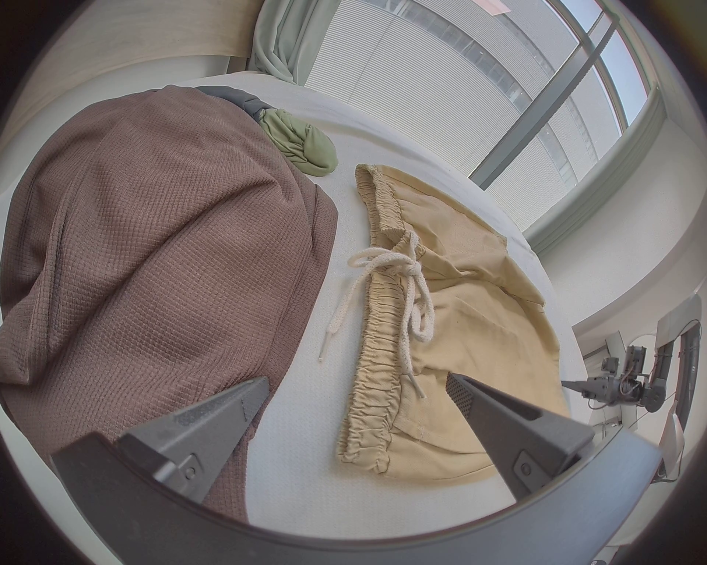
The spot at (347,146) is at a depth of 31.5 cm.
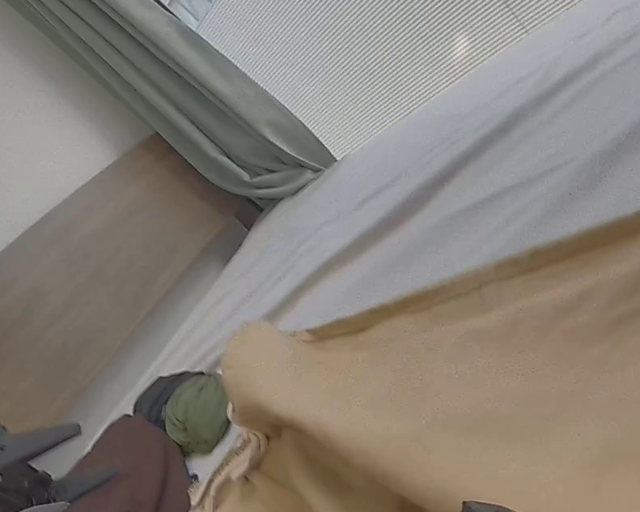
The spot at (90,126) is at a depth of 121.8 cm.
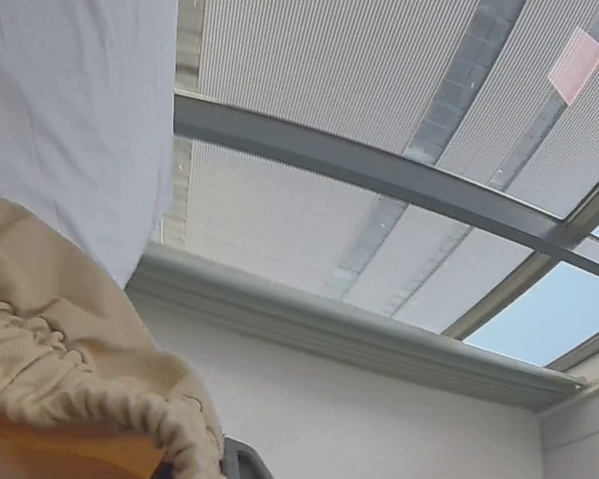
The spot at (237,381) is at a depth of 188.8 cm.
